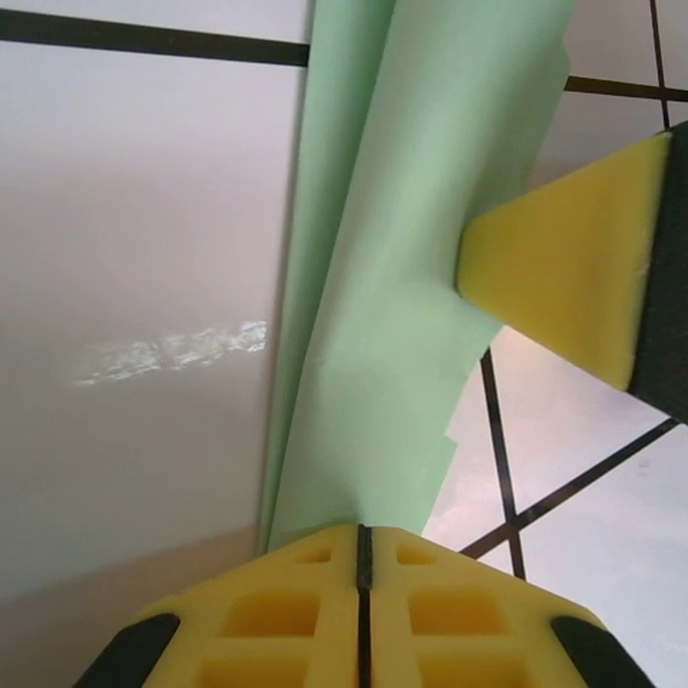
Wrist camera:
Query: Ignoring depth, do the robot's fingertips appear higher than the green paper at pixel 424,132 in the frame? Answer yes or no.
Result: No.
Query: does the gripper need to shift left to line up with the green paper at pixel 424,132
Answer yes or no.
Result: no
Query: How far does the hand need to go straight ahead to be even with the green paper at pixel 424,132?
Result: About 0.038 m, forward only.
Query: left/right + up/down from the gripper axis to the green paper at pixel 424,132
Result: It's 0.010 m right and 0.062 m up.
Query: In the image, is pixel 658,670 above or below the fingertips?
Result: In the image, pixel 658,670 is below the fingertips.
